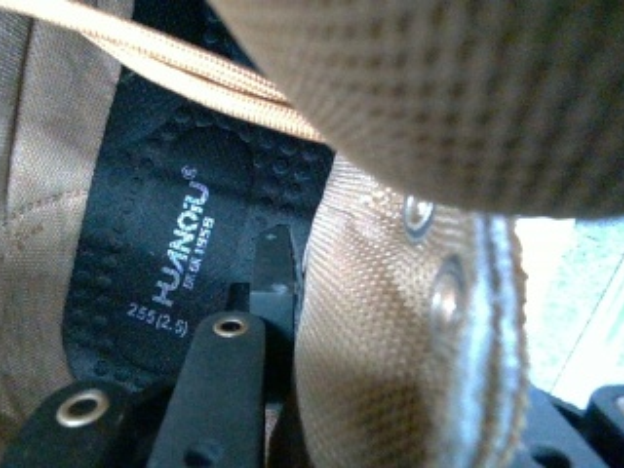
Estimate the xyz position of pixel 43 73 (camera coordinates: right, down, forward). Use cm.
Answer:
(-6.5, -3.9, 9.8)

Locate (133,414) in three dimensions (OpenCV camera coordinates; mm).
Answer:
(-26, 26, 59)

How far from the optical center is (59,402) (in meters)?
0.058

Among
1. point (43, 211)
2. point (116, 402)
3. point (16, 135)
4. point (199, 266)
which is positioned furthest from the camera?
point (199, 266)

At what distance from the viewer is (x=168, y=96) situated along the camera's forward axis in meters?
0.132

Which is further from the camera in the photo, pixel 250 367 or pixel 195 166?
pixel 195 166

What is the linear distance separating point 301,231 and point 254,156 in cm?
2.9

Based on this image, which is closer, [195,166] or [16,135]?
[16,135]

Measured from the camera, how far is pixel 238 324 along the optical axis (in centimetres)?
8.0

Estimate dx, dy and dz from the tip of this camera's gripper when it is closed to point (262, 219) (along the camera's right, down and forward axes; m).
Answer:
(-0.016, -0.011, 0.025)

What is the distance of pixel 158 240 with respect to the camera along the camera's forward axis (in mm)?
135

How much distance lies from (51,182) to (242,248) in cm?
6.0

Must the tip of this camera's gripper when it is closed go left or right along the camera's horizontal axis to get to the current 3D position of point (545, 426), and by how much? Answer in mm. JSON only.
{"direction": "right", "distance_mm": 33}

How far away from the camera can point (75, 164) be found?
12.3 centimetres

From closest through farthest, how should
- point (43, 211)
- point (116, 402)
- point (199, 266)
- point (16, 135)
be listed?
point (116, 402) < point (16, 135) < point (43, 211) < point (199, 266)

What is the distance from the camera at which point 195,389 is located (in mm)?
61

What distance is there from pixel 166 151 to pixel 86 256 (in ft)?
0.141

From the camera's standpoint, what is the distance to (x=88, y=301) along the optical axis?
0.437 feet

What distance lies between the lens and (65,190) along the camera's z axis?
0.122 metres

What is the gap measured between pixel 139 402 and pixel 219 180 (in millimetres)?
86

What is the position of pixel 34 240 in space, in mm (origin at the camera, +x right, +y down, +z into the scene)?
(-71, 2, 103)

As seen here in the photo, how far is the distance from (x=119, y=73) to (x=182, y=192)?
42 mm

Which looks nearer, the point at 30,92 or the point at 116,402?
the point at 116,402

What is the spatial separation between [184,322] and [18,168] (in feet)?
0.223

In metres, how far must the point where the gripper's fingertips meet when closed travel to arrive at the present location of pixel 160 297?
0.056

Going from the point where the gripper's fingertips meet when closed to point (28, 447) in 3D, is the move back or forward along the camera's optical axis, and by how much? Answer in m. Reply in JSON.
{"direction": "back", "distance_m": 0.063}

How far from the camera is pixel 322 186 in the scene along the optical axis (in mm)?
140
